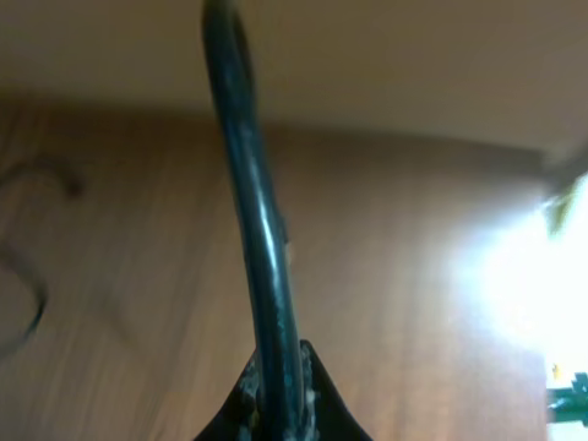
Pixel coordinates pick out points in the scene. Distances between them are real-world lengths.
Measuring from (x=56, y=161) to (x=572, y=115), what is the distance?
2.069ft

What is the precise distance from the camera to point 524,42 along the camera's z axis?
34.5 centimetres

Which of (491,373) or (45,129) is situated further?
(45,129)

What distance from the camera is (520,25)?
0.330 metres

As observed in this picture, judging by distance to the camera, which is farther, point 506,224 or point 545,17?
point 506,224

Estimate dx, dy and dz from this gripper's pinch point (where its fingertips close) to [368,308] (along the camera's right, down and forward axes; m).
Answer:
(0.083, 0.062, 0.343)

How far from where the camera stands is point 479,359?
16.22 inches

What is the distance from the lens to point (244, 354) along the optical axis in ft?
1.428

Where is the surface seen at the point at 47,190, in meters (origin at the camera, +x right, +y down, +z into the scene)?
(-0.331, -0.040, 0.525)

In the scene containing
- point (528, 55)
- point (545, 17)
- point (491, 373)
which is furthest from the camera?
point (491, 373)

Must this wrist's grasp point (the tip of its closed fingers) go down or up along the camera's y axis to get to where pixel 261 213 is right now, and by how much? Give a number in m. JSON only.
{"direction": "up", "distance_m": 0.036}

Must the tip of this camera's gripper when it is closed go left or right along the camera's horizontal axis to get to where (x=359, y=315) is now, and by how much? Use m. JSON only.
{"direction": "right", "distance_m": 0.073}

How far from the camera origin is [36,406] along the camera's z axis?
0.441 metres

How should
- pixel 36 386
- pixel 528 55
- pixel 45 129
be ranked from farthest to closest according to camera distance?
pixel 45 129
pixel 36 386
pixel 528 55

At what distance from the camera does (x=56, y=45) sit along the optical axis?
45.7 centimetres

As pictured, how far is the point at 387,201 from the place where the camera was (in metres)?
0.473

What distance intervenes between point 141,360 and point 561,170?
531 millimetres

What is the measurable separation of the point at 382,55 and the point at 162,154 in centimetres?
30.3

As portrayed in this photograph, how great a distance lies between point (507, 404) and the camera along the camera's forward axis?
397mm

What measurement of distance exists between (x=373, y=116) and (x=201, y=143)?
222mm

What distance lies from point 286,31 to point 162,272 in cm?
30.2

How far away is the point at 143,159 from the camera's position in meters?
0.523

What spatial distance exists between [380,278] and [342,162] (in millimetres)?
149

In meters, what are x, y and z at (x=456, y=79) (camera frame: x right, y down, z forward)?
(0.164, -0.143, 0.401)

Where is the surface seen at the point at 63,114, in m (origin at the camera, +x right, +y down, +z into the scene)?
(-0.331, -0.152, 0.559)

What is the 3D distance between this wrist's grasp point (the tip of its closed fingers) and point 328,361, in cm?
35.3

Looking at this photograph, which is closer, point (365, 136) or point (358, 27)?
point (358, 27)
